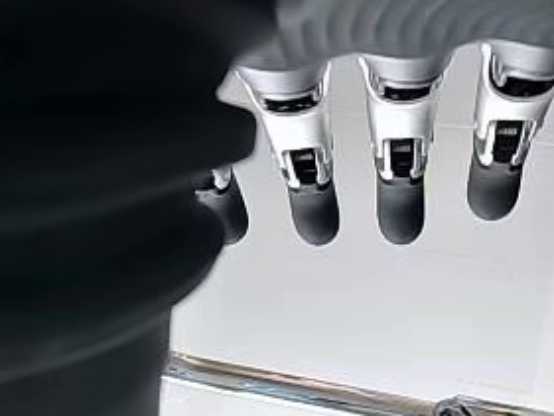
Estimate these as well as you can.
What's the z-distance of the spot at pixel (525, 144) from the camera? Reply in plain English. -> Approximately 16 cm.
Determine the distance from the spot at pixel (472, 403) to the spot at pixel (99, 144). Reply in plain English. -> The distance is about 38 cm.
Is the distance from the camera to the spot at pixel (543, 42) greater than the distance to the spot at pixel (99, 144)? True or false? -> true
Order the spot at pixel (227, 137) and the spot at pixel (381, 30) by distance to the camera: which is closest? Reply in plain English. -> The spot at pixel (227, 137) is nearer.
Tell me the distance from the camera to the spot at pixel (231, 208). Reply in plain English. -> 15 cm or so.
what is distance of the spot at pixel (472, 403) to the camera
Reply in plain English. -> The depth is 39 cm.
